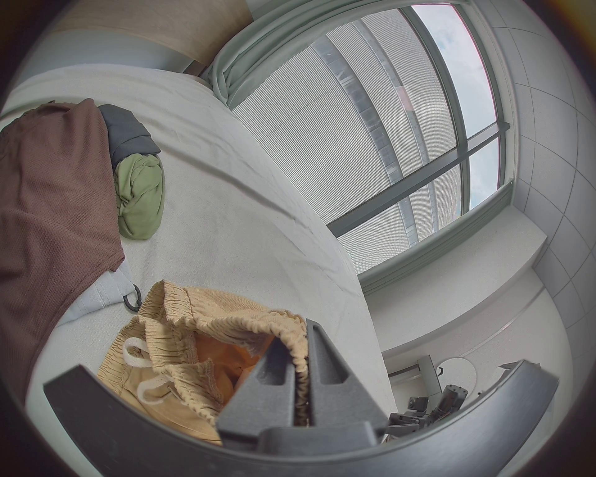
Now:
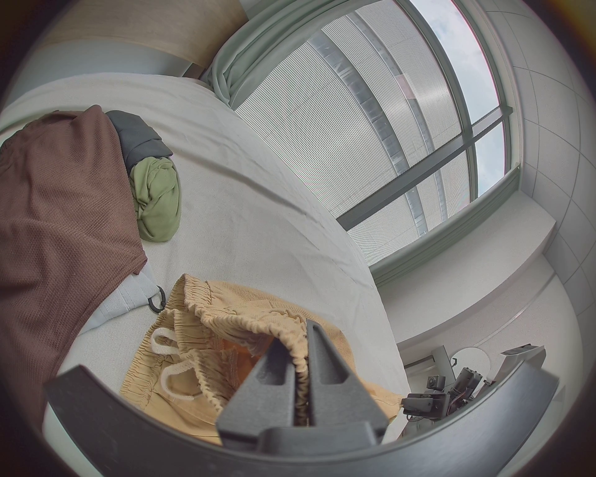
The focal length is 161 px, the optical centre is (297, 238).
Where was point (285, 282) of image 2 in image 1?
[266, 287]
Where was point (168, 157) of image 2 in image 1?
[155, 155]
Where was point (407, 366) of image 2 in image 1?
[391, 375]
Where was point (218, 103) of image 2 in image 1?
[215, 101]
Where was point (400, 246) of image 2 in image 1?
[390, 255]
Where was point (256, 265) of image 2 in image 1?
[237, 269]
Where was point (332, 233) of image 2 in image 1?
[321, 239]
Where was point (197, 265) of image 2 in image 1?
[175, 265]
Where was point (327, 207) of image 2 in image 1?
[318, 213]
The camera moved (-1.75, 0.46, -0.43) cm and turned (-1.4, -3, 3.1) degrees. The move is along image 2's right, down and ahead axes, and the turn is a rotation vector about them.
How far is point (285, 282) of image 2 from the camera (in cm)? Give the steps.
Match in image 1: (266, 287)
Lens distortion: small
With the camera's turn undone = (266, 287) rotated by (1.4, 3, -3.1) degrees = (277, 284)
Shift in x = 277 - 285 = -8 px, too small to triangulate
Estimated depth ≈ 35.7 cm
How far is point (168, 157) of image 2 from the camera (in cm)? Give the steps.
Match in image 1: (155, 155)
Lens distortion: too large to triangulate
Estimated depth ≈ 22.2 cm
